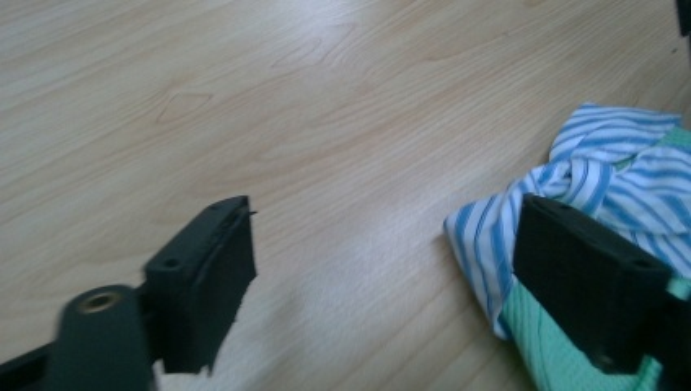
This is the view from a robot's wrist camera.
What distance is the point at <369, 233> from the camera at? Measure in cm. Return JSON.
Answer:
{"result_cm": 16}
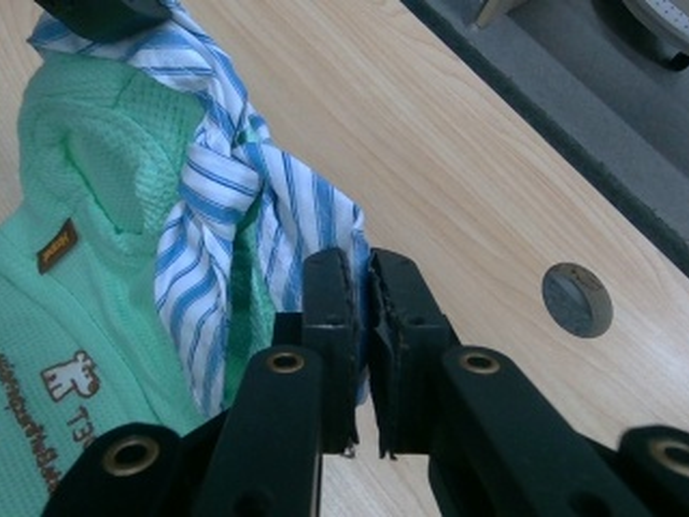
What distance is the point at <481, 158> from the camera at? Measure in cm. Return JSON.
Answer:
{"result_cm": 32}
